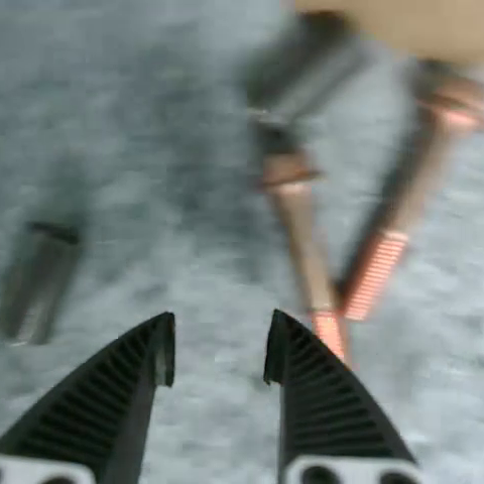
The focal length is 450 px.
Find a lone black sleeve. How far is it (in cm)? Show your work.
Position in the image: (38, 281)
Edges: (13, 342), (60, 222)
Size in the image = sqrt((60 - 13)^2 + (342 - 222)^2) = 129 px
True size: about 3.9 cm
Depth = focal length * true size / size in the image = 450 * 3.9 / 129 = 13.6 cm
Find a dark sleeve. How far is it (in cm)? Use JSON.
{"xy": [298, 71], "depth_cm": 12.4}
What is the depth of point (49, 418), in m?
0.09
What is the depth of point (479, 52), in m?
0.11
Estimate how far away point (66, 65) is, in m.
0.14
